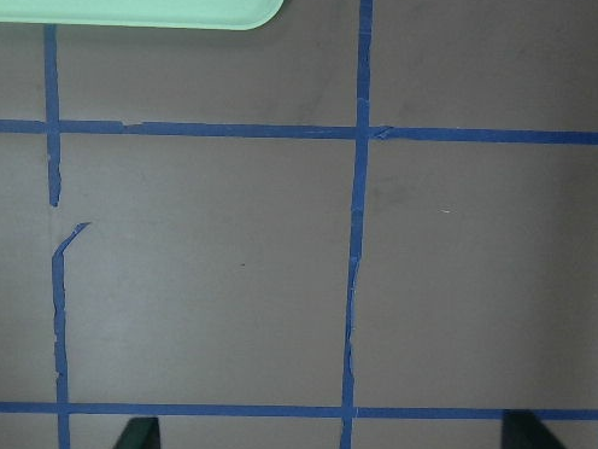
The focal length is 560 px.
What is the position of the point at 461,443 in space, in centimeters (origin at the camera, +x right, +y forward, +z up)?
(14.2, 49.5, -19.2)

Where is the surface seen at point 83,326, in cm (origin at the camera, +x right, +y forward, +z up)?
(-18.0, 46.3, -8.5)

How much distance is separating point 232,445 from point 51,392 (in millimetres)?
161

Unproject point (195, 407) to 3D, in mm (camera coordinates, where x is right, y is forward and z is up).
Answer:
(-89, 478, -157)

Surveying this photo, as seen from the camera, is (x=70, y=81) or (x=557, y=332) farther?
(x=557, y=332)

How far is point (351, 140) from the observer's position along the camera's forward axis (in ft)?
1.471

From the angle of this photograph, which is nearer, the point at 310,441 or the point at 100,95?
the point at 100,95

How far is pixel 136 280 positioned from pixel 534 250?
1.084 feet

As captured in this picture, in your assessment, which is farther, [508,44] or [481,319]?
[481,319]

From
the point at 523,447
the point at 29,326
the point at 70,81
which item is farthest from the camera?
the point at 29,326

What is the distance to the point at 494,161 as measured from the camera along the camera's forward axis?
1.497 ft

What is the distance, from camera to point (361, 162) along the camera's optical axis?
0.452 m

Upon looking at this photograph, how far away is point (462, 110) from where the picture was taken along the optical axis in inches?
17.66

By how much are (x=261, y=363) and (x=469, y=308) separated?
7.17 inches

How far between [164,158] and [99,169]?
5.3cm

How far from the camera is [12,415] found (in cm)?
47.2

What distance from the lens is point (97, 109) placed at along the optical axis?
436 millimetres

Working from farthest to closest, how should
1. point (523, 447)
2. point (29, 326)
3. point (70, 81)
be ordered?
point (29, 326) > point (70, 81) > point (523, 447)

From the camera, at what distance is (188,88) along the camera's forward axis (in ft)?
1.431

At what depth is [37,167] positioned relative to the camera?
0.440 m

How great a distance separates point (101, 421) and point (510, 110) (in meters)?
0.428

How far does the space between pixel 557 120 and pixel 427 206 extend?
0.406 ft

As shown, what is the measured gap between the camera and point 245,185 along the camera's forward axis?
0.450 m
